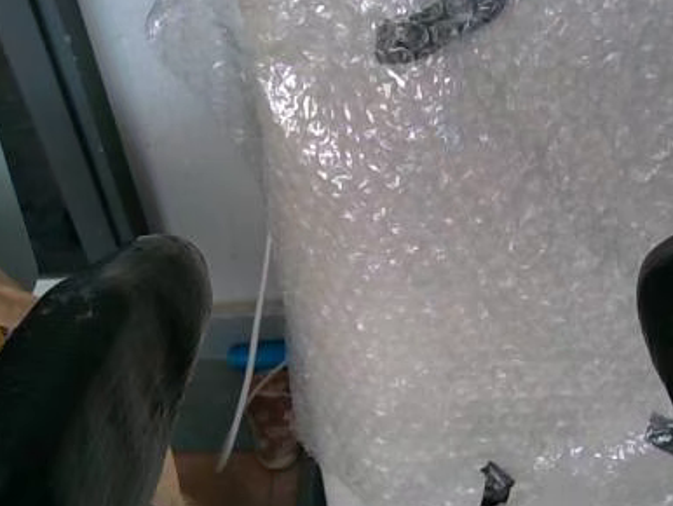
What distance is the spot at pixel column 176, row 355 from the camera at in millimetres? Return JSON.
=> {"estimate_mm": 93}
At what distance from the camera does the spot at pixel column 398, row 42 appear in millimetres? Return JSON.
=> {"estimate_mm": 285}
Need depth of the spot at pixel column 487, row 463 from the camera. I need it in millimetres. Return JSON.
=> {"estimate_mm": 377}
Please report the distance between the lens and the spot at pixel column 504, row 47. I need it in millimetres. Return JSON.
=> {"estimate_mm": 278}
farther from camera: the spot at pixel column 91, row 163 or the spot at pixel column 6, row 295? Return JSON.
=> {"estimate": "spot at pixel column 91, row 163"}
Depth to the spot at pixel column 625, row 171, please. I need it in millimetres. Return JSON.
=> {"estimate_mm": 293}
